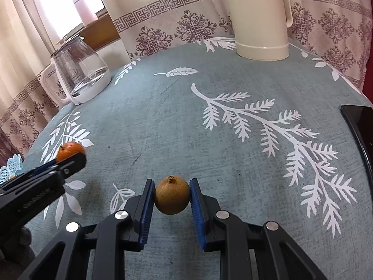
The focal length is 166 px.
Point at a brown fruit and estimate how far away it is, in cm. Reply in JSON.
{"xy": [172, 194], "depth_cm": 10.7}
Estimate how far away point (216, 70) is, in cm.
27.6
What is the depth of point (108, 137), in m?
0.249
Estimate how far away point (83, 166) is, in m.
0.167
